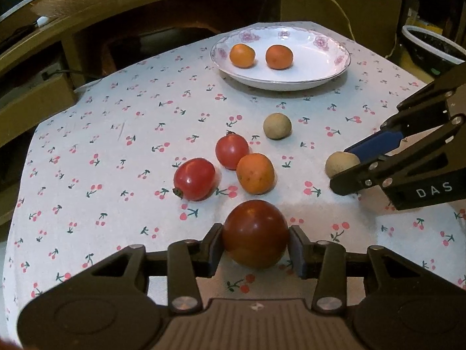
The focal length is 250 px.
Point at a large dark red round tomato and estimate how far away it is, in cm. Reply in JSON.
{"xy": [255, 233], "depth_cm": 12.9}
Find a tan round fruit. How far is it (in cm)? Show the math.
Location: (277, 126)
Opposite edges: (264, 132), (290, 120)
Apparent size = √((290 - 264)² + (132 - 120)²) = 29 px
Physical size ≈ 2.7 cm
Distance = focal length × physical size / apparent size = 250 × 2.7 / 29 = 23.3 cm
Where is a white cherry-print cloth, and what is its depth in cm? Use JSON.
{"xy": [100, 128], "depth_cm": 25.1}
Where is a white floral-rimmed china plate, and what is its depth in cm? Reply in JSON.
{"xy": [324, 49], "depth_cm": 32.0}
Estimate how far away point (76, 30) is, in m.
0.25
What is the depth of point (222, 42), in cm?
31.5
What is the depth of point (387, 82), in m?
0.30
